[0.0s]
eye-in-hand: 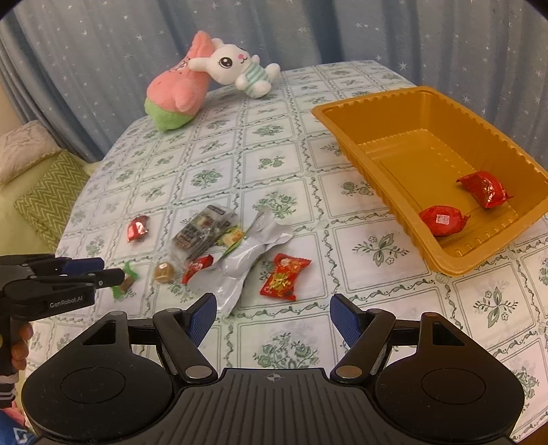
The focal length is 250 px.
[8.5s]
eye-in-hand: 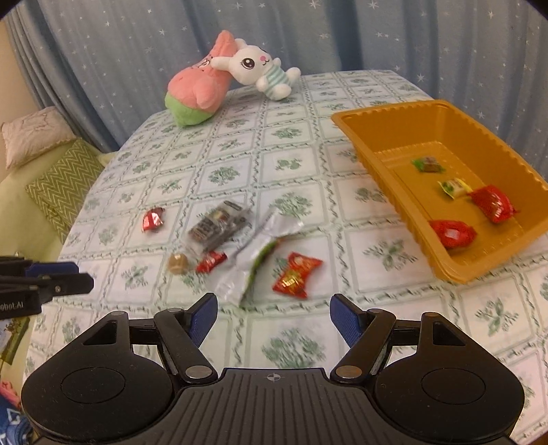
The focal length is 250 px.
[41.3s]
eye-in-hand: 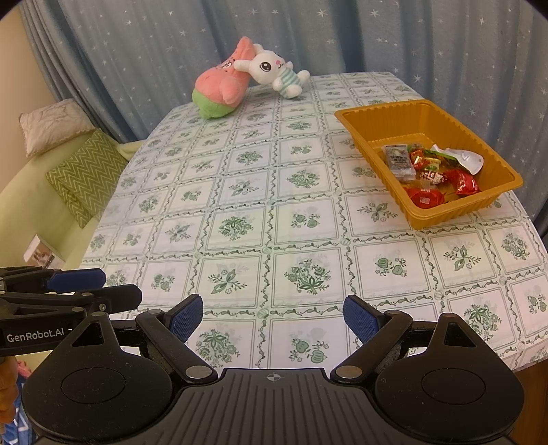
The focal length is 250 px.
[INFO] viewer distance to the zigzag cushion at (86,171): 1009 mm
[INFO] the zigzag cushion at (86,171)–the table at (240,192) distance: 1092 mm
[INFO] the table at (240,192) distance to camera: 421 mm
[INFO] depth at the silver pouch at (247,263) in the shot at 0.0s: 237 mm
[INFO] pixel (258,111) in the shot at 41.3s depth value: 610 mm
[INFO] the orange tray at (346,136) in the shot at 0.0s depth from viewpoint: 250 mm
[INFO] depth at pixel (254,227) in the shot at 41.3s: 364 mm
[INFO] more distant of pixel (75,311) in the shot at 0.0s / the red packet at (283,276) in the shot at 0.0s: pixel (75,311) in the shot at 0.0s
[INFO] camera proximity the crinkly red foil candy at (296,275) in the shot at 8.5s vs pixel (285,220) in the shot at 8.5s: the crinkly red foil candy at (296,275) in the shot at 8.5s
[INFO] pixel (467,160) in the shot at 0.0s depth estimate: 267 mm
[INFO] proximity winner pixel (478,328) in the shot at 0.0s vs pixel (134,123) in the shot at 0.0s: pixel (478,328) in the shot at 0.0s
